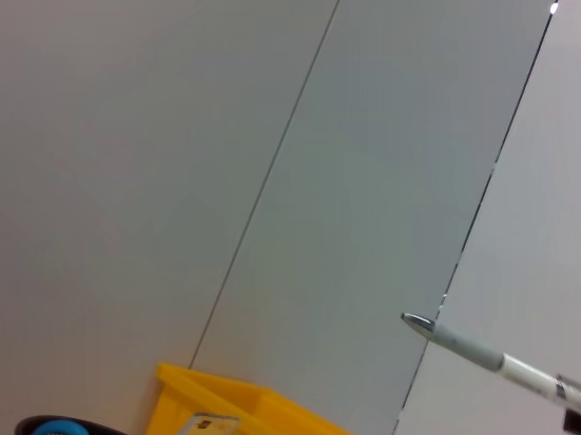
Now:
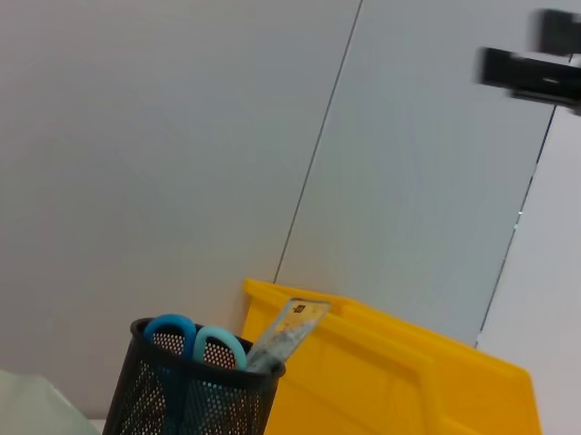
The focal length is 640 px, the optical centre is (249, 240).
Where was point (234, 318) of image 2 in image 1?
[143, 404]
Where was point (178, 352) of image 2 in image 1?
out of view
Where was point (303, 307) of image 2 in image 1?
[208, 422]
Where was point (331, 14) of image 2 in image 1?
[273, 102]
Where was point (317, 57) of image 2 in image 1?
[256, 142]
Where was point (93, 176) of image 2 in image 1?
[1, 245]
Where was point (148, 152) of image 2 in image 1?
[67, 223]
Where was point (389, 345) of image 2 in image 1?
out of view
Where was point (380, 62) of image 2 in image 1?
[317, 153]
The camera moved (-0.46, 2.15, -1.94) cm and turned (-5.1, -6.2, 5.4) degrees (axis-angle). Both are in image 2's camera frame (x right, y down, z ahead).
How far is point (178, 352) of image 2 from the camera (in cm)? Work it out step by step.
Same point in image 1: out of view, so can't triangulate
Estimated depth ~ 31.1 cm
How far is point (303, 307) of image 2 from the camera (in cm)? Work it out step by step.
Same point in image 1: (208, 422)
Lens distortion: small
With the camera's turn undone = (208, 422) rotated by (5.1, 6.2, -5.4) degrees = (292, 362)
Disparity in y = 362 - 307 = 55 px
Pixels from centre = 362 - 240 = 122 px
Depth = (focal length * move down - pixels from centre * move ahead) / disparity = (640 * 2.15 - 122 * (-1.94)) / 55 = (1376 - (-236.68)) / 55 = 1612.68 / 55 = 29.3 cm
